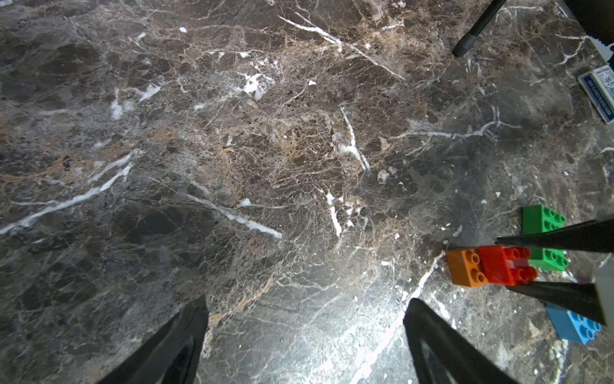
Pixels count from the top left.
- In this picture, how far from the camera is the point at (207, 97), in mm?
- It's about 202 mm away.
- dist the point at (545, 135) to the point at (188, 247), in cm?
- Best guess: 49.5 cm.
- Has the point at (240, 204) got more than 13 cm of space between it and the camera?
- yes
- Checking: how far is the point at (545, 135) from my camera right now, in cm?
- About 32.3 cm.
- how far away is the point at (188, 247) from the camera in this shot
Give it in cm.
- 16.7 cm from the camera.
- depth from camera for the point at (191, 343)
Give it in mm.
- Roughly 83 mm.
